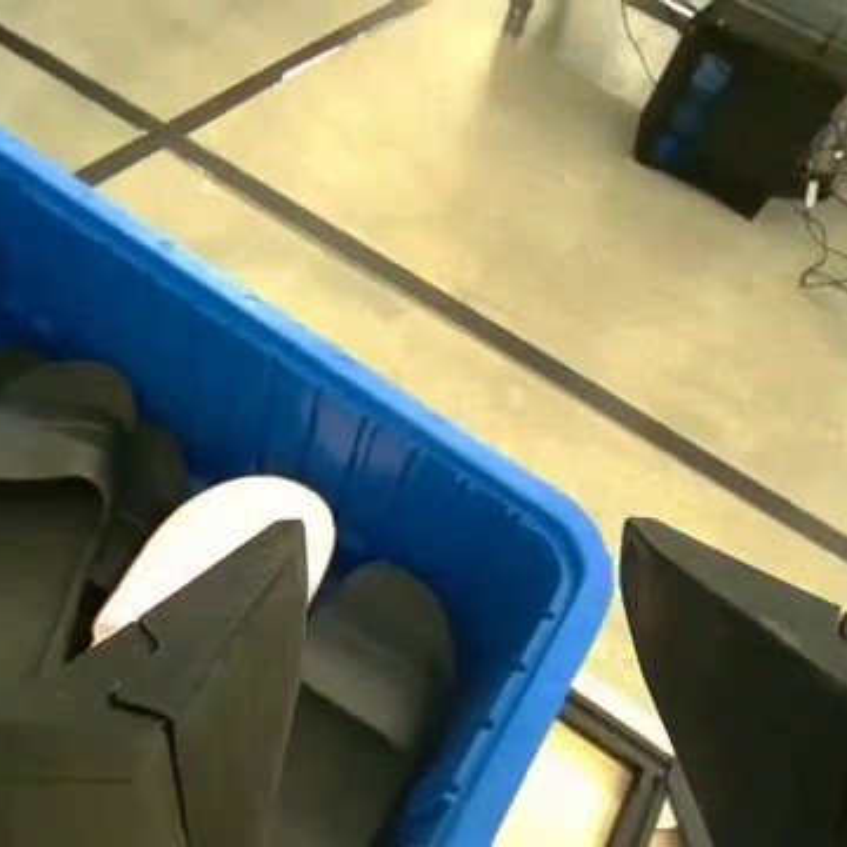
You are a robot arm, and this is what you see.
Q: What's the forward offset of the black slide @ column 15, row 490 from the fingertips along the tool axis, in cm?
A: 30.5 centimetres
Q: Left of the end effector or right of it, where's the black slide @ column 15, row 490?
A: Left
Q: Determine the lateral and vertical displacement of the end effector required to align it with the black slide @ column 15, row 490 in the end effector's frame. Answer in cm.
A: Left: 24.1 centimetres / down: 13.9 centimetres
